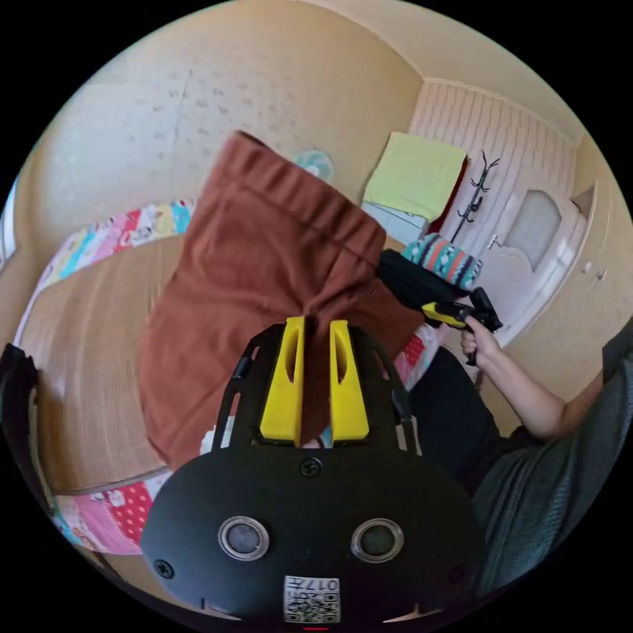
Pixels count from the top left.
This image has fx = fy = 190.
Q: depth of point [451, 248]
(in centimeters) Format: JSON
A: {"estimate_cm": 60}
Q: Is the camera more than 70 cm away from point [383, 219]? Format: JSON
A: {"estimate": true}
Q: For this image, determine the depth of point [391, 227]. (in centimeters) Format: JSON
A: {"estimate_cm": 167}
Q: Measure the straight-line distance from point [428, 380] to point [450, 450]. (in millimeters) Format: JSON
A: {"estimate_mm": 194}
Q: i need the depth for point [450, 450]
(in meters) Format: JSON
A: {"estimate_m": 0.29}
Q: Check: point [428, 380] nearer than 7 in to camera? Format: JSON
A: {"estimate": false}
